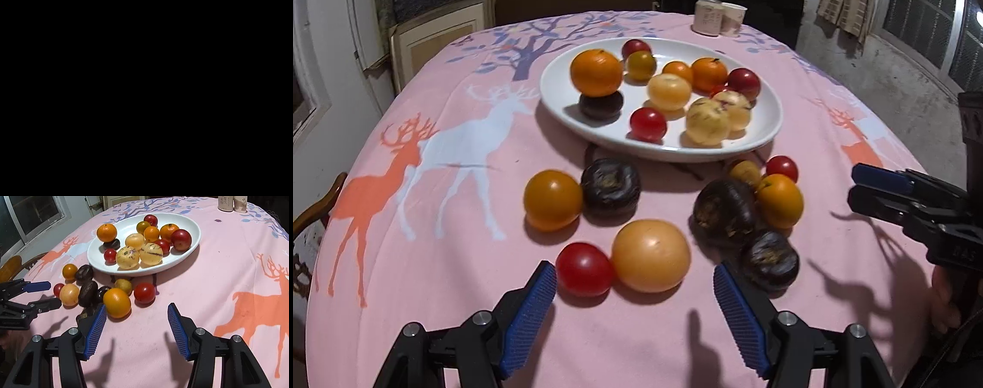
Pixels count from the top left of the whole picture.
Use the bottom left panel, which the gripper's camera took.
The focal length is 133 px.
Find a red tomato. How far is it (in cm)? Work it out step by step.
Position in the image: (144, 293)
Edges: (133, 293), (155, 293)
Apparent size = 155 - 133 = 22 px
True size ≈ 3.0 cm
Depth = focal length * true size / apparent size = 133 * 3.0 / 22 = 18.1 cm
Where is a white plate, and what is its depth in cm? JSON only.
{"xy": [141, 272], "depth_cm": 19.3}
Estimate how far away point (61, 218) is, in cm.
126.1
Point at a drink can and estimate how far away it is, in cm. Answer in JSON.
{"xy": [225, 199], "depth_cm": 36.3}
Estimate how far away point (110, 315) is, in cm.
17.0
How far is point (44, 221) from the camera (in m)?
1.098
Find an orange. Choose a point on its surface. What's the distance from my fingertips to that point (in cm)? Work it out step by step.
Where the fingertips would meet: at (138, 308), depth ≈ 12.9 cm
Orange: at (117, 303), depth ≈ 16.3 cm
Ahead = object depth - fingertip depth = 16.3 - 12.9 = 3.4 cm
Right of the fingertips ≈ -2.7 cm
Down from the fingertips ≈ 0.3 cm
Straight-line distance = sqrt(ahead^2 + right^2 + down^2) = sqrt(3.4^2 + (-2.7)^2 + 0.3^2) = 4.4 cm
